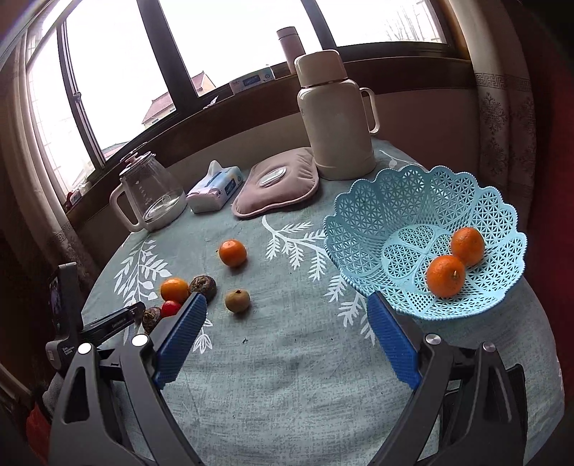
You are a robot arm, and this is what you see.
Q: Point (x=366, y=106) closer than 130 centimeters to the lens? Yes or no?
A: yes
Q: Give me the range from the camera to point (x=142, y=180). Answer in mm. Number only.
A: 475
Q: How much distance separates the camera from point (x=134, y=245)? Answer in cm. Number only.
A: 48.8
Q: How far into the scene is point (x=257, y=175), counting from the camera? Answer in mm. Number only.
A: 458
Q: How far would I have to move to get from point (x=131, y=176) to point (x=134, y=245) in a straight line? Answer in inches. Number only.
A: 7.2
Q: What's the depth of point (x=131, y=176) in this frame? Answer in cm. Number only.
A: 44.7
